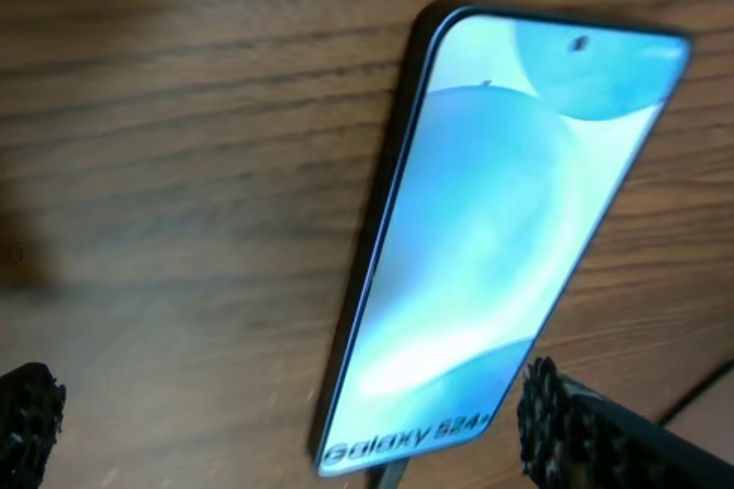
how much further forward from the gripper tips to the phone
[millimetres]
Answer:
48 mm.
Before grasping, in my camera's picture, do I need to go up or down to point straight at the phone?
Answer:
Up.
How far to the side of the end effector does the phone lie? [millimetres]
Answer:
59 mm to the right.
